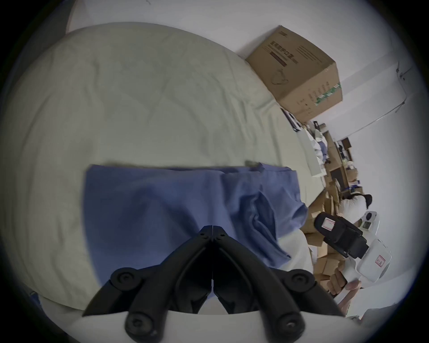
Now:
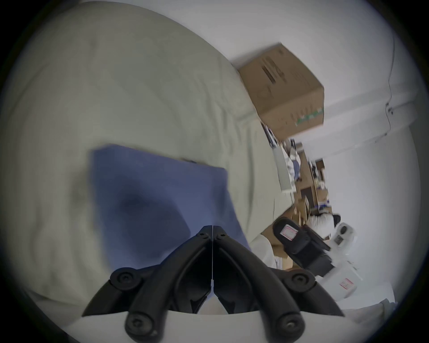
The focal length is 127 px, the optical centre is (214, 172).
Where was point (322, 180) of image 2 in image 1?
[351, 160]
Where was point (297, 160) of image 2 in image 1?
[323, 142]
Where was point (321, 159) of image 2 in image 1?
[346, 138]
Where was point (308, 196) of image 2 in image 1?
[339, 178]
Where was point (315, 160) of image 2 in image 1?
[340, 139]
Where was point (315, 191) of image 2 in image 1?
[345, 172]
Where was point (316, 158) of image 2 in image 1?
[341, 138]
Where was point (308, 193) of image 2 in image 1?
[337, 175]
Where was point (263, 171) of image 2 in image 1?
[291, 158]
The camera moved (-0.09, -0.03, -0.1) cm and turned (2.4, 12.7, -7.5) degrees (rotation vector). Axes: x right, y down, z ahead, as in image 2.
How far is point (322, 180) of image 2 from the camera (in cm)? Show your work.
Same point in image 1: (351, 160)
Lens distortion: too large to triangulate
Estimated depth ≈ 218.8 cm
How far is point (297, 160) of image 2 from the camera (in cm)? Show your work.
Same point in image 1: (323, 142)
Lens distortion: too large to triangulate
Estimated depth ≈ 104.2 cm
